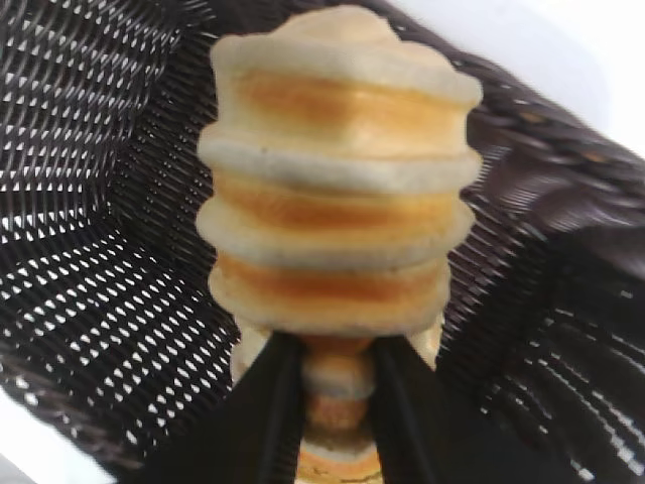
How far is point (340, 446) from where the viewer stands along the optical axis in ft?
0.358

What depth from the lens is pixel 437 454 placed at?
0.069 m

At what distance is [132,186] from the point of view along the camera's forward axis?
0.271 m

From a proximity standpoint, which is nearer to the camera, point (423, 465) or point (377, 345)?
point (423, 465)

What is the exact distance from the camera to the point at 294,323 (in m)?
0.103

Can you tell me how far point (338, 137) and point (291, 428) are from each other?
0.177ft

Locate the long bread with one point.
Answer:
(338, 193)

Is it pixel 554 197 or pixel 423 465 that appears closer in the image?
pixel 423 465

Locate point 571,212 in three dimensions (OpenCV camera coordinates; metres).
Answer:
(0.111, -0.008, 0.236)

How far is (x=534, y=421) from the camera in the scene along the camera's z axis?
248mm

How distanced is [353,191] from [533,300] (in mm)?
178

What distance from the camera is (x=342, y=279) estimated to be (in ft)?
0.334

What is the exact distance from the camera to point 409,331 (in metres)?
0.108

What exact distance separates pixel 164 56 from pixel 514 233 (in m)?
0.191

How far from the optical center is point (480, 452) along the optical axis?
0.069 metres

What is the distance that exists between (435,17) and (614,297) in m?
0.152

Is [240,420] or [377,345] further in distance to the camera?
[377,345]

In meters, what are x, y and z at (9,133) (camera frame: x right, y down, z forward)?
(-0.144, -0.044, 0.239)
